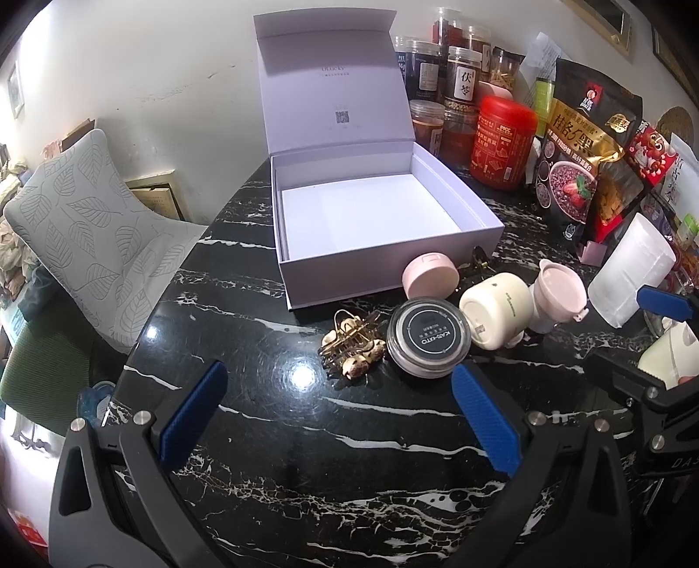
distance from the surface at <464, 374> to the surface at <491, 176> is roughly 0.398 m
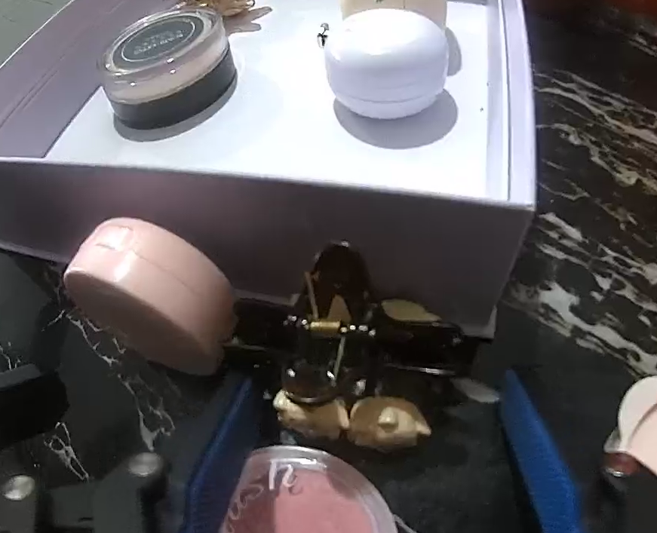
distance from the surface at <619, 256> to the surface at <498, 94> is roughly 0.074 m
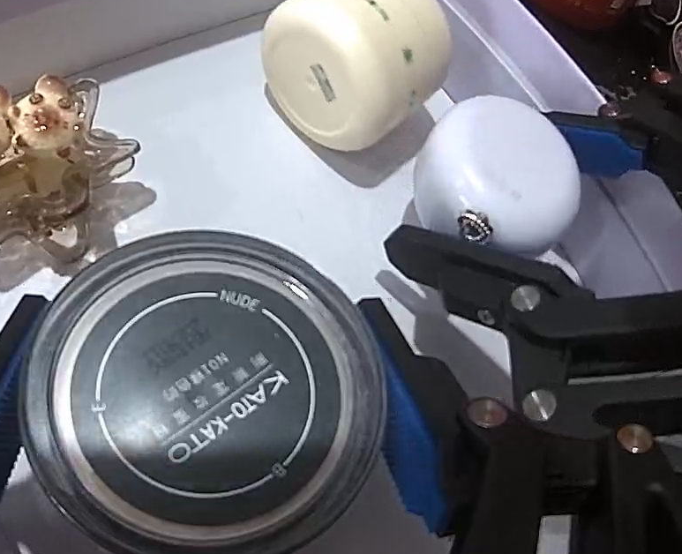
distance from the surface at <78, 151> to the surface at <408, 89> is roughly 0.095 m
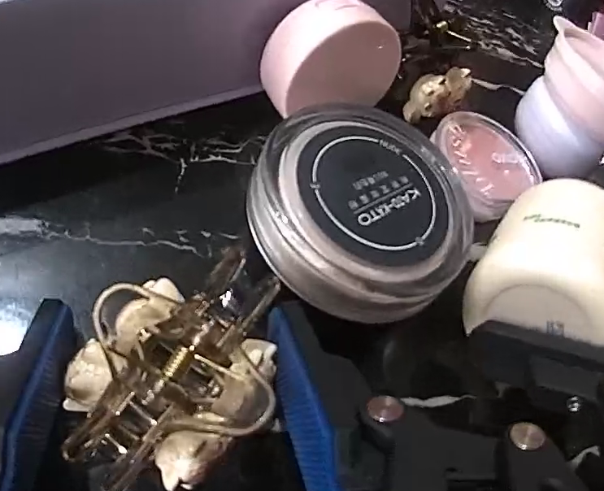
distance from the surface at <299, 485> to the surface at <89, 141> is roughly 0.124 m
